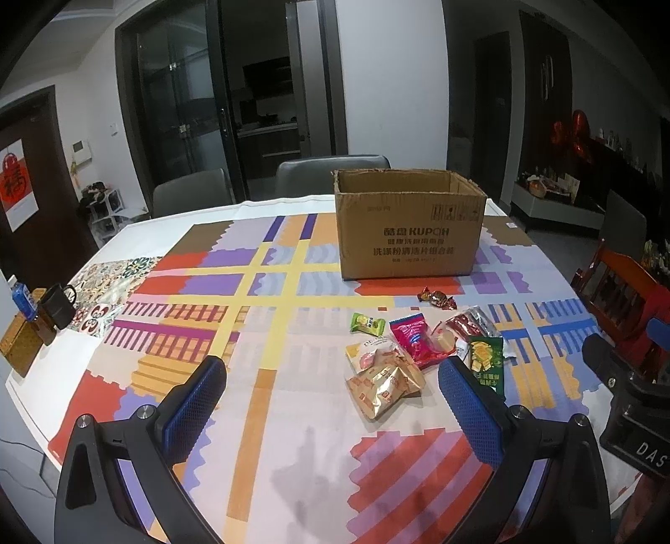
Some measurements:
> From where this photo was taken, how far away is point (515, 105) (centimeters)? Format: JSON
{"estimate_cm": 145.6}
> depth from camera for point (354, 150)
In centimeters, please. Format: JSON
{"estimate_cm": 122.1}
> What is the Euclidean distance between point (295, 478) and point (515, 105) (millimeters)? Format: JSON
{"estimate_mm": 2793}
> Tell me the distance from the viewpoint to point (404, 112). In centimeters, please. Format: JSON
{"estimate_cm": 111.4}
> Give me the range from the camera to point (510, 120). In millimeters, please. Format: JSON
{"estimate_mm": 1635}
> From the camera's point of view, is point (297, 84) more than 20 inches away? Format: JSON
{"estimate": true}
